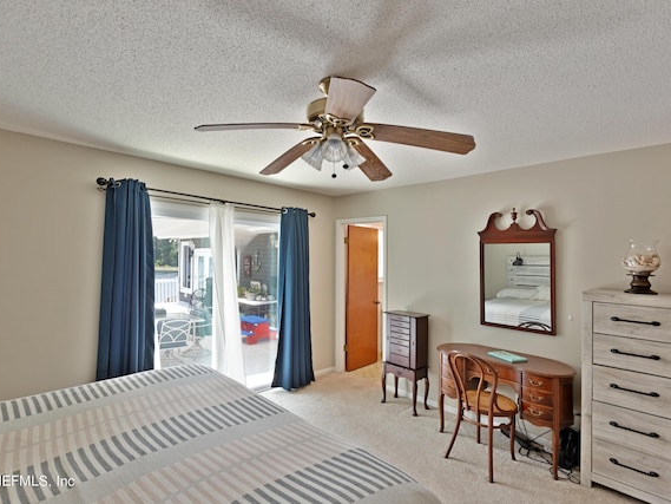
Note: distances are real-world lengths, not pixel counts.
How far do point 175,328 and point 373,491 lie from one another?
2.67m

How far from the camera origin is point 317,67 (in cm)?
160

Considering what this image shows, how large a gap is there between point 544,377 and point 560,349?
0.51 meters

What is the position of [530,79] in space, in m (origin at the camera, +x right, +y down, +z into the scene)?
(0.95, -0.84, 1.72)

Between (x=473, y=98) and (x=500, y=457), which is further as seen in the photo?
(x=500, y=457)

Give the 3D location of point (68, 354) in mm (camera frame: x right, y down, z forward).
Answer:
(-2023, 777, 2528)

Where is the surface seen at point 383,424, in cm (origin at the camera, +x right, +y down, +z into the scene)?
(45, 164, 330)

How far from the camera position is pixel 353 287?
4842 mm

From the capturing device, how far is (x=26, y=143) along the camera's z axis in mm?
2356

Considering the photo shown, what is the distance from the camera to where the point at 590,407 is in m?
2.49

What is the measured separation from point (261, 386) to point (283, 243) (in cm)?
168

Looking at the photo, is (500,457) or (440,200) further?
(440,200)

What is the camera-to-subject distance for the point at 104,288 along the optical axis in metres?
2.67

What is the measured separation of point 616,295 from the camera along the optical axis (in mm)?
2419

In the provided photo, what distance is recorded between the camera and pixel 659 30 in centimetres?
137

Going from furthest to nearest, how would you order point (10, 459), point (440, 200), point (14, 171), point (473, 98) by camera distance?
point (440, 200)
point (14, 171)
point (473, 98)
point (10, 459)

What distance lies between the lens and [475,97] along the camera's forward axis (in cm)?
190

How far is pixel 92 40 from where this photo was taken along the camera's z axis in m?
1.38

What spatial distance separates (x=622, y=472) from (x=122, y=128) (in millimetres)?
4062

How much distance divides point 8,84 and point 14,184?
917 mm

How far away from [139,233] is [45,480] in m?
1.99

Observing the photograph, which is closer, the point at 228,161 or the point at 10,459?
the point at 10,459

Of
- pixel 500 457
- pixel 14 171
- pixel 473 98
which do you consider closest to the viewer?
pixel 473 98
